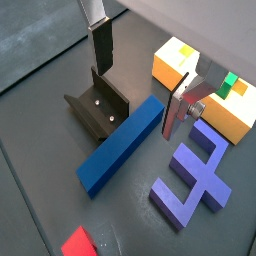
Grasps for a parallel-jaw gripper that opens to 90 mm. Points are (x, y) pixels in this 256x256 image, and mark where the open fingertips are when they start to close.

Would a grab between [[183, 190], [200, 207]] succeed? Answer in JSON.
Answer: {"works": true}

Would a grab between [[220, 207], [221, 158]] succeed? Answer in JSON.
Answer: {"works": false, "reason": "too_narrow"}

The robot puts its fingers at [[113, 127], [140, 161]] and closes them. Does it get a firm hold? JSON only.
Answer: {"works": true}

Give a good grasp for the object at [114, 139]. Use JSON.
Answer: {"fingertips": [[109, 130], [142, 160]]}

